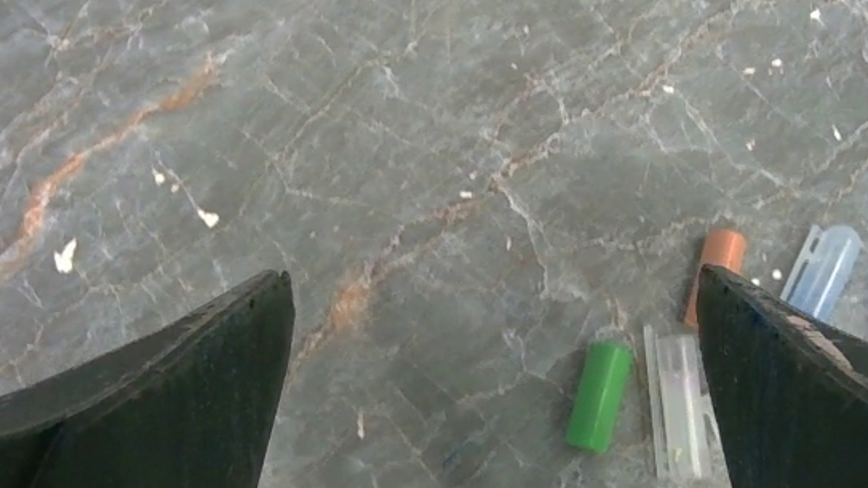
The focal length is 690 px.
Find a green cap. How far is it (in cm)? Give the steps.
Pixel: (598, 396)
Opposite edges: (584, 449), (615, 337)
Size in pixels = √((615 - 584)² + (449 - 337)²) = 116 px
Real size ≈ 3.4 cm
Depth = focal length · real size / size in pixels = 690 · 3.4 / 116 = 20.2 cm
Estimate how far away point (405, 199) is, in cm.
22.9
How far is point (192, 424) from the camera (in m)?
0.10
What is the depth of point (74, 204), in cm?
23.1
